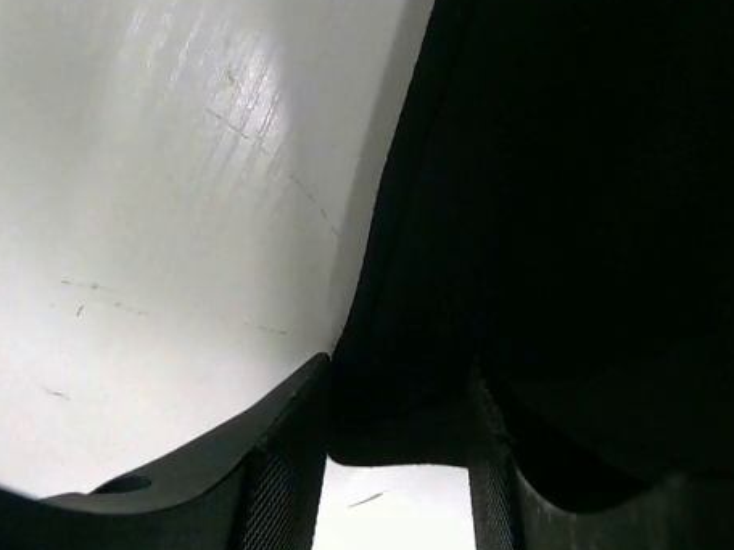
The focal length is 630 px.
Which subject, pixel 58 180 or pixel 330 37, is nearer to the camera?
pixel 330 37

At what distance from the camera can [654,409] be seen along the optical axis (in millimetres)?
148

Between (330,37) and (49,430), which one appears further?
(49,430)

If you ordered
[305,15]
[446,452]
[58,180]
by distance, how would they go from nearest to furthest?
[305,15], [58,180], [446,452]

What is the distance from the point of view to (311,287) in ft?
0.46

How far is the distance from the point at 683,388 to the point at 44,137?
0.15m

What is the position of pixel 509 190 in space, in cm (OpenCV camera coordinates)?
(2.7, -1.6, 12.0)

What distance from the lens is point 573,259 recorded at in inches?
5.02

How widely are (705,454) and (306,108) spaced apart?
129 millimetres

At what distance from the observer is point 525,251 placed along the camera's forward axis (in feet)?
0.42

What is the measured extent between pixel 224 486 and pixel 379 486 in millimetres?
117

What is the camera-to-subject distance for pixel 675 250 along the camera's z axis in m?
0.12

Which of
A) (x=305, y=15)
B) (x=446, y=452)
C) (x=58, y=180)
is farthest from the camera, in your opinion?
(x=446, y=452)

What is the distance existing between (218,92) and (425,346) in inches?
2.72

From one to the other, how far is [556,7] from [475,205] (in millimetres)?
38

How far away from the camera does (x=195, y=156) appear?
12.4 centimetres

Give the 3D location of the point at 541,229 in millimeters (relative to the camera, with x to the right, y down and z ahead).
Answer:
(35, -9, 124)

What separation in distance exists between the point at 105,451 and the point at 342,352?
0.267 ft

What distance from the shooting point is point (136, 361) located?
6.28 inches

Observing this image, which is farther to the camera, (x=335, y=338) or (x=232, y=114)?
(x=335, y=338)

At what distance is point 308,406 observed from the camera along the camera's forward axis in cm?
11.5

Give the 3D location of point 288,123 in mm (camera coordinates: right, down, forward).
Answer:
(-14, -28, 118)

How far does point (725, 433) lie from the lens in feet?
0.49
